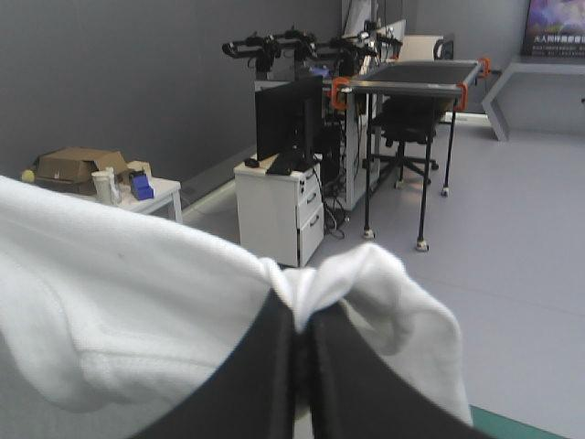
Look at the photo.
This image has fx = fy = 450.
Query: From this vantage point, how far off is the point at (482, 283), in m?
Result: 2.175 metres or so.
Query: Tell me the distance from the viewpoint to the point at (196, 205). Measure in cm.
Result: Depth: 306.9 centimetres.
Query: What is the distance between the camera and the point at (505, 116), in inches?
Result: Somewhere near 140.9 inches.
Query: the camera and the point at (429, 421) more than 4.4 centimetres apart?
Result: Yes
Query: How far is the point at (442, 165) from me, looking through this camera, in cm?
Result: It's about 340.5 centimetres away.
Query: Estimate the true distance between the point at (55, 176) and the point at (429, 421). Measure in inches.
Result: It comes to 80.2 inches.
